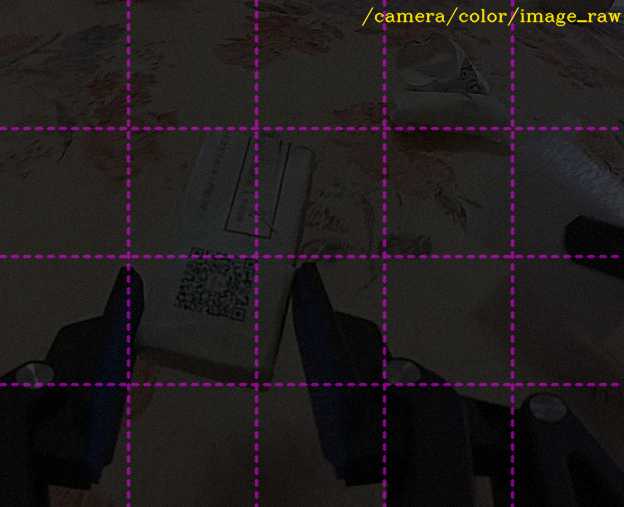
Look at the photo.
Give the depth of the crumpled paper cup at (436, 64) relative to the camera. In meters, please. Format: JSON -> {"result_m": 0.360}
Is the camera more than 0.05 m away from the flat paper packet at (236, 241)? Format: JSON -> {"result": true}
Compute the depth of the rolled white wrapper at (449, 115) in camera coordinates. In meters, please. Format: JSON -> {"result_m": 0.334}
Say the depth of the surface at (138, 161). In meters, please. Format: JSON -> {"result_m": 0.276}
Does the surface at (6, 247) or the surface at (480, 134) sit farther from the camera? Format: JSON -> {"result": "surface at (480, 134)"}
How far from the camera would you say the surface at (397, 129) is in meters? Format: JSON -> {"result_m": 0.350}
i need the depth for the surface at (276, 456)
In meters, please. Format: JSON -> {"result_m": 0.168}
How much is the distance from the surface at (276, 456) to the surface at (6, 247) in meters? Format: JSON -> {"result_m": 0.159}
